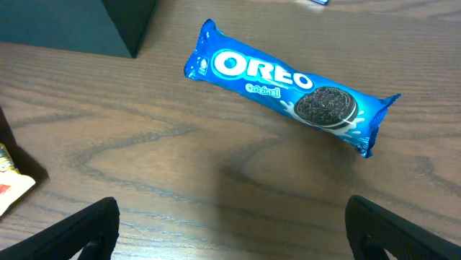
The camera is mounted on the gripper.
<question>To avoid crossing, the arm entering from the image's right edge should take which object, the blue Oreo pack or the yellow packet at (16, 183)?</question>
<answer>the blue Oreo pack</answer>
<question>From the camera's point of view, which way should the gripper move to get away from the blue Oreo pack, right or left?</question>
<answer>left</answer>
